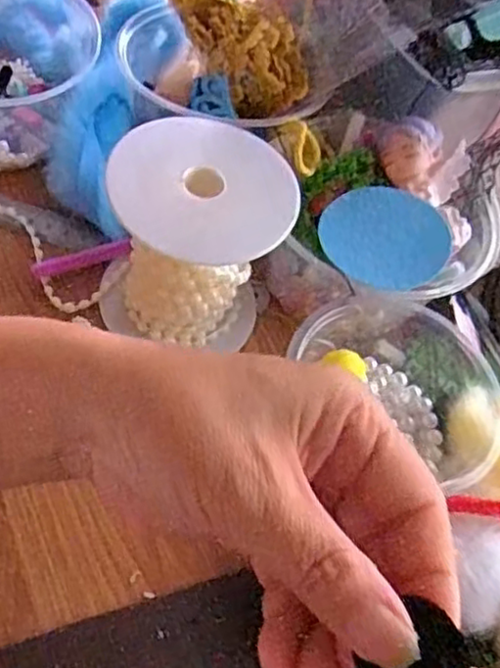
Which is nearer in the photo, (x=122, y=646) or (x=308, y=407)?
(x=308, y=407)

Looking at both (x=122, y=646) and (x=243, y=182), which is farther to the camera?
(x=243, y=182)

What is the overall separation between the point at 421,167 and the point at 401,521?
0.658 ft

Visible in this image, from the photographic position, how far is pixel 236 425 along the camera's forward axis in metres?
0.189

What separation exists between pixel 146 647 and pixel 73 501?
67 mm

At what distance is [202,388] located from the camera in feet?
0.636

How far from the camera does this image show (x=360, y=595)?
0.180 m

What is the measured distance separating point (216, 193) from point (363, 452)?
0.134 meters

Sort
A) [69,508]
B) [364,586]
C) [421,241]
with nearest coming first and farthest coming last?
[364,586]
[69,508]
[421,241]

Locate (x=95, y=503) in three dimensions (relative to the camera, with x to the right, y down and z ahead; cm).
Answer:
(-6.6, 7.3, 28.9)

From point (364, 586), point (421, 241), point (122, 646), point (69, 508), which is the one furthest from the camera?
point (421, 241)

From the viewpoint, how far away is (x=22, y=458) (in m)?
0.225

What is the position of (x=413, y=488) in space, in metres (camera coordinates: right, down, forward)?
(0.046, 0.044, 0.199)

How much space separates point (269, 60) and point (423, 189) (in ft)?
0.349

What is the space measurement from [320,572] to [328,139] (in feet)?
0.828

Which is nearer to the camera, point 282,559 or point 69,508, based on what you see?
point 282,559

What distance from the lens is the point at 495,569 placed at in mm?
277

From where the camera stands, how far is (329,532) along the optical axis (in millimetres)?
184

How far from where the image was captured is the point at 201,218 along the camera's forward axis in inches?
11.08

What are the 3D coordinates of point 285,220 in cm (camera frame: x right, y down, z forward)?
(1.4, -4.6, 28.5)

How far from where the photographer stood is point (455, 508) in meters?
0.285

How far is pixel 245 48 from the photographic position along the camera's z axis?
0.369 meters

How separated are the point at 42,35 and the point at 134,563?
1.032ft
